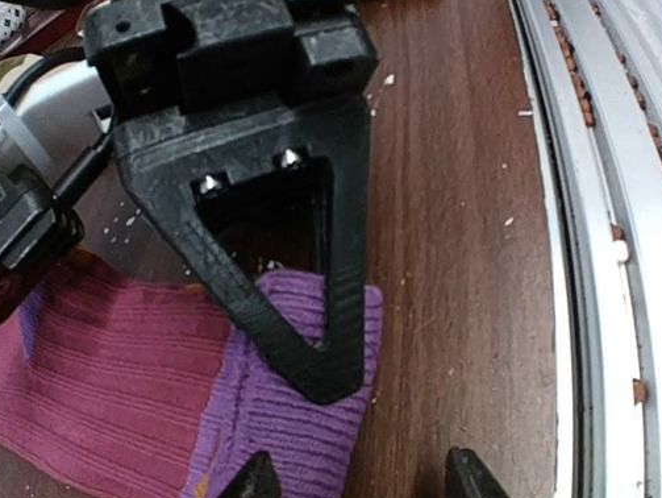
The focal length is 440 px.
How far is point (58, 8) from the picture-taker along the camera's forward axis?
124mm

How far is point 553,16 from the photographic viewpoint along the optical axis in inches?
8.27

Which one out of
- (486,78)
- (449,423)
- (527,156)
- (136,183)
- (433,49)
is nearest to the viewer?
(136,183)

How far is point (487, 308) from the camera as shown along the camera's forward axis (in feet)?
0.434

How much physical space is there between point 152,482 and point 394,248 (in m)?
0.113

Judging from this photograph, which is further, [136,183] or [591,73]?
[591,73]

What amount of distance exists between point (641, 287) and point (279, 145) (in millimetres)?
121

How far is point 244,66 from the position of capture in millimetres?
91

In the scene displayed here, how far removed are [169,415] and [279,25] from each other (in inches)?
4.63

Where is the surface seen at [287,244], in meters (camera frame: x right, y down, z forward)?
(-0.016, -0.002, 0.167)

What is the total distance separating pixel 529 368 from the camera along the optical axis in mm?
119

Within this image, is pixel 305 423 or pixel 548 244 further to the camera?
pixel 548 244

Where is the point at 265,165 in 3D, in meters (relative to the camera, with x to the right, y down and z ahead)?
(-0.016, -0.020, 0.104)

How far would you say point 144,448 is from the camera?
125 mm

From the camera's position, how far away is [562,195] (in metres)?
0.149

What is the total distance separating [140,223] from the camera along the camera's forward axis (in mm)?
198

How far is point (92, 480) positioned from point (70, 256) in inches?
3.62

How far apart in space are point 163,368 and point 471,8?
0.242 m

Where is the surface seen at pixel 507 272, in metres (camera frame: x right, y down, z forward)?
(0.058, 0.008, 0.137)

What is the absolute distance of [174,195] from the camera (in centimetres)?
9.8

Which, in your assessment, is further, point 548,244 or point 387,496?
point 548,244

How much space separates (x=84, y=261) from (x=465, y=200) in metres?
0.157

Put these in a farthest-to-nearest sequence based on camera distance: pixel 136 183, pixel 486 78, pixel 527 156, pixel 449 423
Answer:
pixel 486 78 > pixel 527 156 > pixel 449 423 > pixel 136 183
